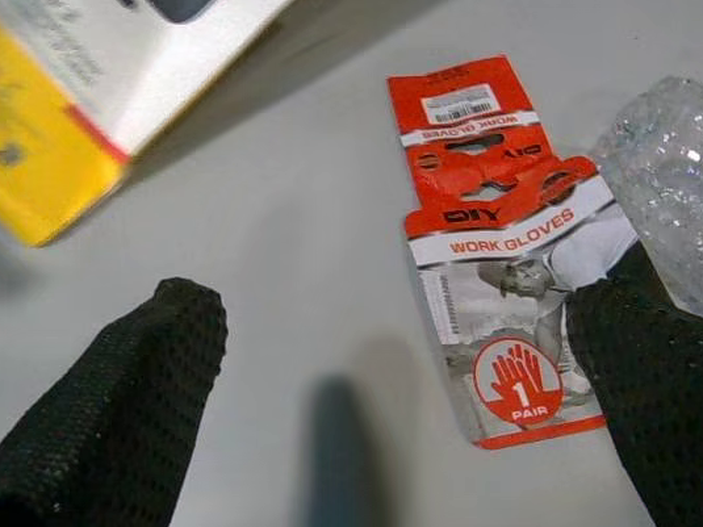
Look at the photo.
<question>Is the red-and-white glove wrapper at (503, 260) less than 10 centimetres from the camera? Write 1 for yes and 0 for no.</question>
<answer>0</answer>
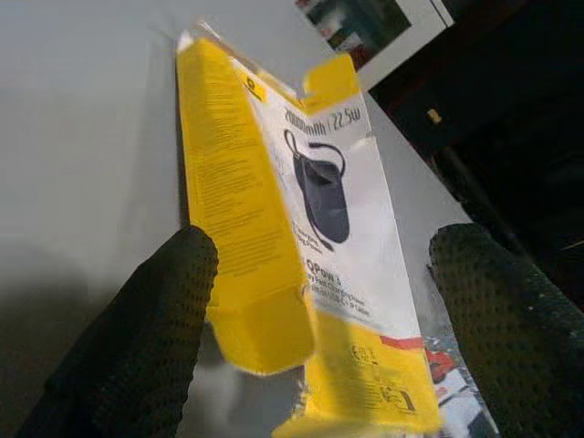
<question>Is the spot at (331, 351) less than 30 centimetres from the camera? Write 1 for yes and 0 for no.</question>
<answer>1</answer>
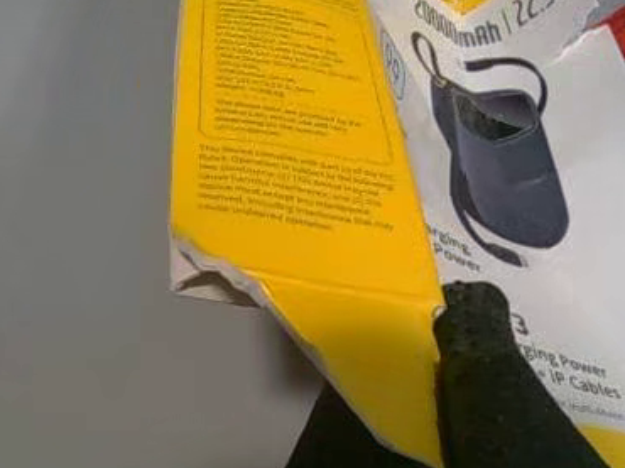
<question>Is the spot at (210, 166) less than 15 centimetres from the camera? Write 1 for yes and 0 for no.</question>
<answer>1</answer>
